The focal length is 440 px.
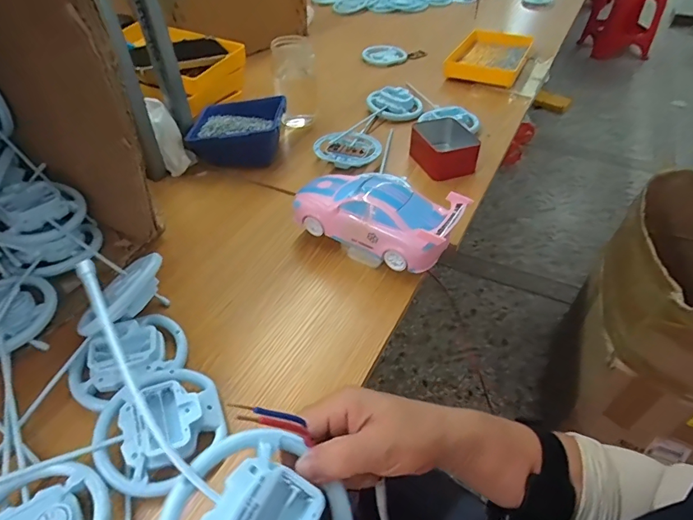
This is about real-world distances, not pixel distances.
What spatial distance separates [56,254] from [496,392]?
1.085m

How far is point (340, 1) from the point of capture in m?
1.142

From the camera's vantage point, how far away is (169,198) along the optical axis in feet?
2.196

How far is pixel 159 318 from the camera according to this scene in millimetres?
465

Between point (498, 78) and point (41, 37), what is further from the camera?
point (498, 78)

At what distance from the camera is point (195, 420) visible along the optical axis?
1.212 ft

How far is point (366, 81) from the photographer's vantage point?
1.059 metres

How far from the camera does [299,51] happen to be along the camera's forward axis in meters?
0.696

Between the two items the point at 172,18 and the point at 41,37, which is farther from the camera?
the point at 172,18

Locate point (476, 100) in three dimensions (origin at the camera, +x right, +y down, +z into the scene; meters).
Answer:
(0.245, -0.300, 0.818)

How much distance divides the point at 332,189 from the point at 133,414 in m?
0.303

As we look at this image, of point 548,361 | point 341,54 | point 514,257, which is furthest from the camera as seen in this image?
point 514,257

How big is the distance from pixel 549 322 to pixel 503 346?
0.180 metres

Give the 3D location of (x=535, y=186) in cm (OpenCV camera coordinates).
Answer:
(74.0, -28.7, 169.7)

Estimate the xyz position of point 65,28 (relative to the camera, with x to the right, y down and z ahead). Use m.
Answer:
(-0.258, -0.212, 0.405)

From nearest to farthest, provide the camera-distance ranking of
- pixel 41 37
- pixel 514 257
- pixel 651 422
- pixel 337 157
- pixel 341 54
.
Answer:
pixel 41 37 < pixel 337 157 < pixel 651 422 < pixel 341 54 < pixel 514 257

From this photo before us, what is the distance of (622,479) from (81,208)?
61.4cm

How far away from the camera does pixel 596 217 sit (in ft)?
5.394

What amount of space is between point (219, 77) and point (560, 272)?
125.6 centimetres

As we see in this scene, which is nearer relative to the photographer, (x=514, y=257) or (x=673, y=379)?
(x=673, y=379)

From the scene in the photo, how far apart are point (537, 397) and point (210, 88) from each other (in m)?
1.087

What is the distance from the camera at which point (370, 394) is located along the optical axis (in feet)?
0.974

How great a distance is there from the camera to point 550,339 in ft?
4.272
